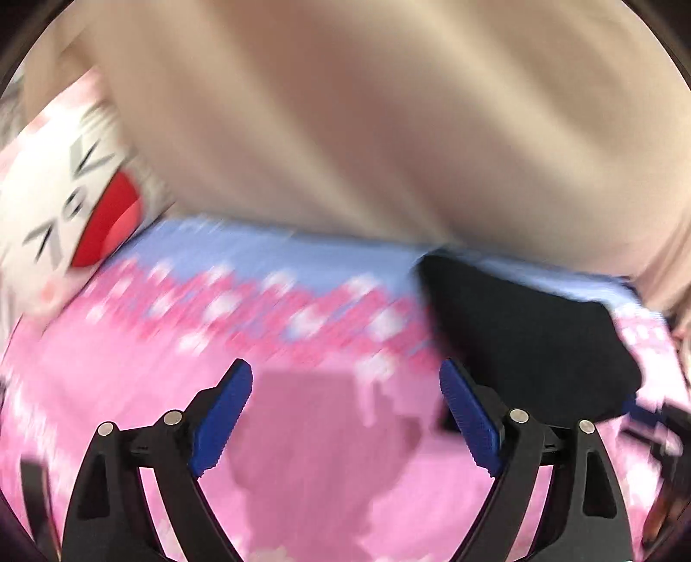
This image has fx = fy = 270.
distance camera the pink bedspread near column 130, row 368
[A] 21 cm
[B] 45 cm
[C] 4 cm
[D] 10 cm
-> [A]
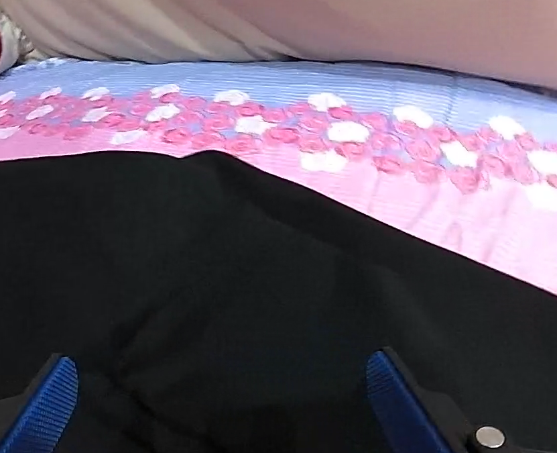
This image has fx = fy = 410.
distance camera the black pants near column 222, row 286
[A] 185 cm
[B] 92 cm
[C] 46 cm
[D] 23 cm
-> [D]
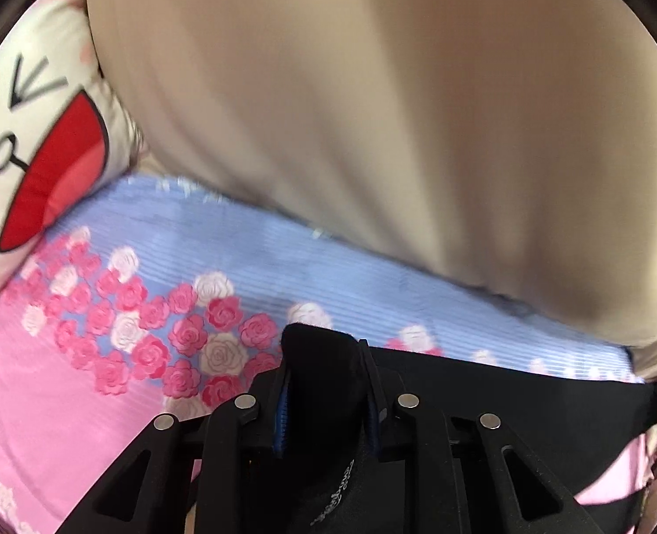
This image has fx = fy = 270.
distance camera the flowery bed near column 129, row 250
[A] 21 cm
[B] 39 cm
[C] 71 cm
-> [A]
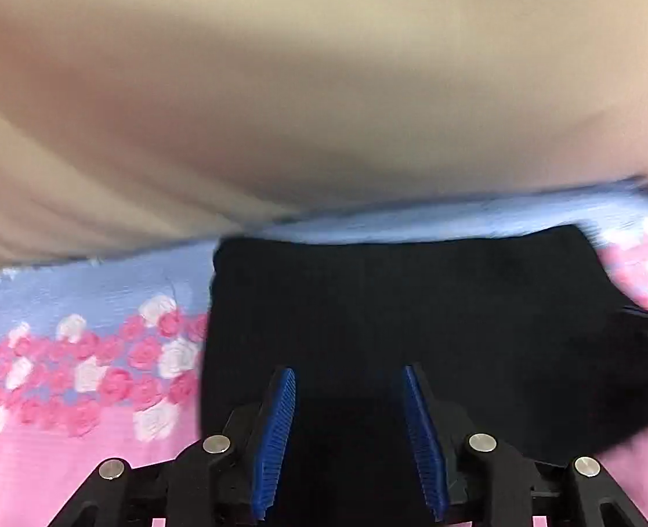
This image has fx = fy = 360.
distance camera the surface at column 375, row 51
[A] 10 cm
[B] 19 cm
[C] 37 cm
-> [B]
